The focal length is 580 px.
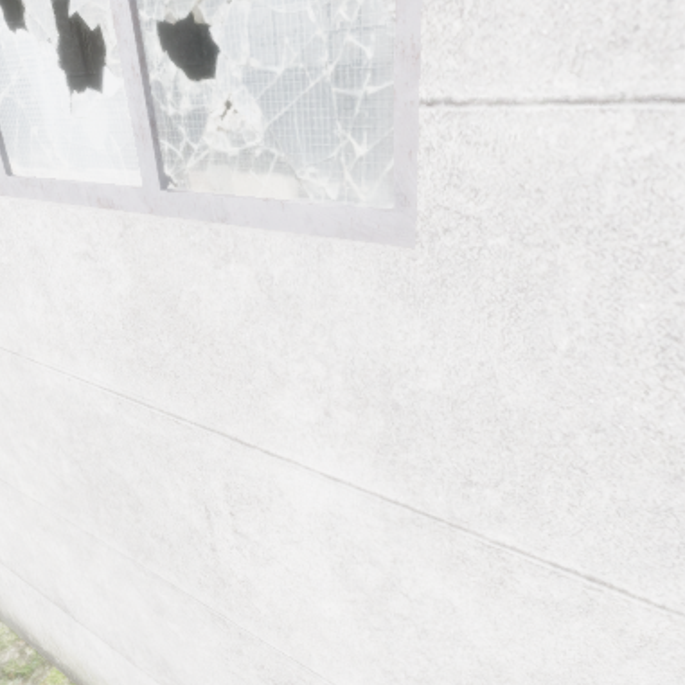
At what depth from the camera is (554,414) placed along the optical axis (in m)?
1.68

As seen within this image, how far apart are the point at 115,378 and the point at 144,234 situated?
2.96ft

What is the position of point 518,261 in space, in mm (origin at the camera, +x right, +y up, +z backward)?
(450, 212, -1548)

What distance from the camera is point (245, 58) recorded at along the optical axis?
66.1 feet

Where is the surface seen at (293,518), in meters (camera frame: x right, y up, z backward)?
(-0.22, -0.77, -2.51)

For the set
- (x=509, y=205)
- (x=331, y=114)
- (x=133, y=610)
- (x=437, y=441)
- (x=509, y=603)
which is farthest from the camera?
(x=331, y=114)

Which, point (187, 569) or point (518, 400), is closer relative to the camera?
point (518, 400)

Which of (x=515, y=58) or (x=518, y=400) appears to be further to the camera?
(x=518, y=400)

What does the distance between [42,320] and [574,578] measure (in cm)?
272

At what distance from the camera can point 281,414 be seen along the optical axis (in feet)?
7.46

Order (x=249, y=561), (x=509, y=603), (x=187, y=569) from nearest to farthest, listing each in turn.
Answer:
(x=509, y=603), (x=249, y=561), (x=187, y=569)

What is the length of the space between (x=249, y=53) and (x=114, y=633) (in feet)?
66.0

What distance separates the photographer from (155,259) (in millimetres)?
2286

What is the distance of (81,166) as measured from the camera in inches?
649

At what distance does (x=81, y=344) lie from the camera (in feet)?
9.37

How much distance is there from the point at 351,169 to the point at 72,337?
712 inches

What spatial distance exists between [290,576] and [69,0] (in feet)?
58.6

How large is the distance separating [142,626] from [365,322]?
10.8ft

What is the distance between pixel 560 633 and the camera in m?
2.00

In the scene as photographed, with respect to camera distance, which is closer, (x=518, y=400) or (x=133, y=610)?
(x=518, y=400)

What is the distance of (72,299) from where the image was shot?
107 inches

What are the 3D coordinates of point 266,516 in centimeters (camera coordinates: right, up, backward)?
(-36, -79, -261)

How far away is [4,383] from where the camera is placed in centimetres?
356
